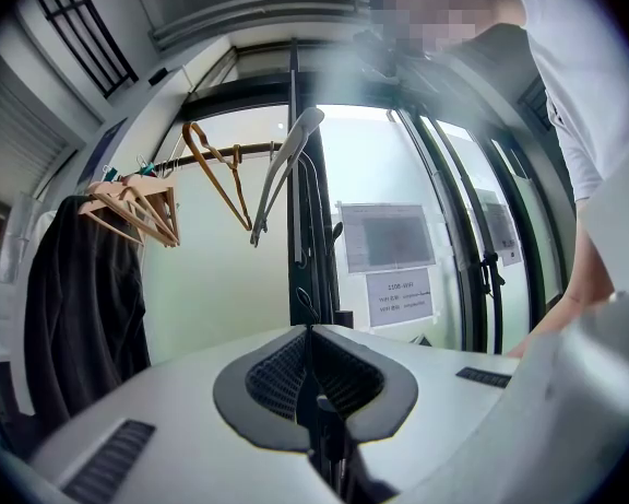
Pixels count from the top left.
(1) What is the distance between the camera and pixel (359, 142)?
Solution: Its depth is about 811 millimetres.
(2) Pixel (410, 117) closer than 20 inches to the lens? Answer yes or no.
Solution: No.
